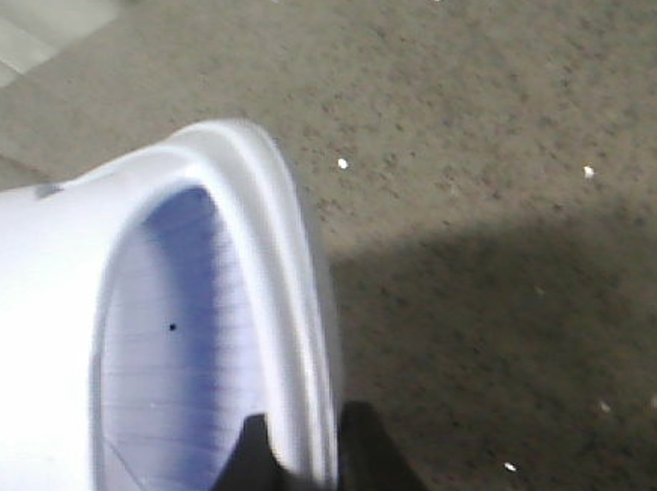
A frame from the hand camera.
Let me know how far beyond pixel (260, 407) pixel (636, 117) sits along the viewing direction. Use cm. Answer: 14.8 cm
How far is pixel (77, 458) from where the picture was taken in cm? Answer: 11.3 cm
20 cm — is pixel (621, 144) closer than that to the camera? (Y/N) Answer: N
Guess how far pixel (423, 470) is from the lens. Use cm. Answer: 26.7 cm
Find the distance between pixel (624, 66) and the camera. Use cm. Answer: 28.9 cm
